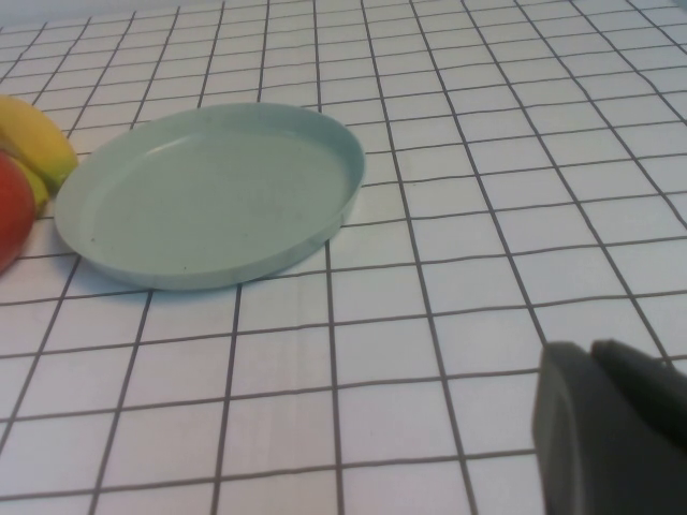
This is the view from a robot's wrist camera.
- depth of the spot at 399,382: 0.305 m
- the spot at 419,401 range from camera: 0.295 m
- sensor-to-spot at 419,16 distance: 0.691 m
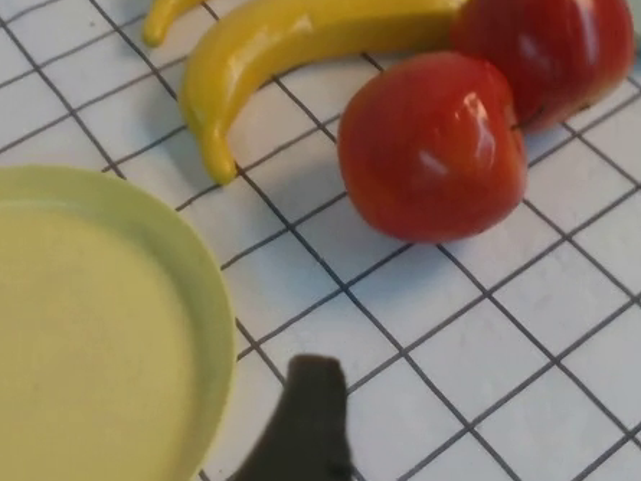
- depth of the spot at 480,402: 0.350 m
- the spot at 203,189 range from camera: 0.403 m
- sensor-to-spot at 612,26 distance: 0.372 m
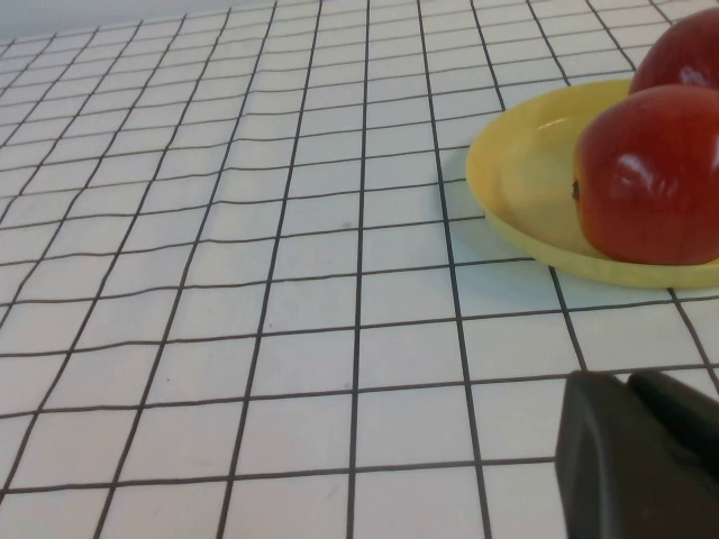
- depth of the spot at 47,473: 0.283 m
- the spot at 644,53 range from camera: 0.498 m
- sensor-to-spot at 509,288 distance: 0.325 m
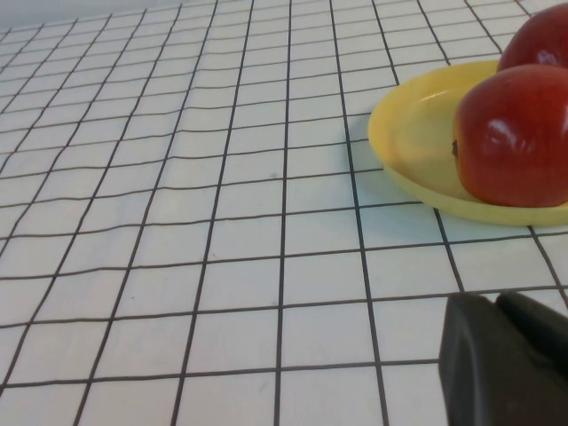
- depth of the spot at 46,128: 0.505 m
- the spot at 199,307 range from camera: 0.299 m
- sensor-to-spot at 192,224 distance: 0.358 m
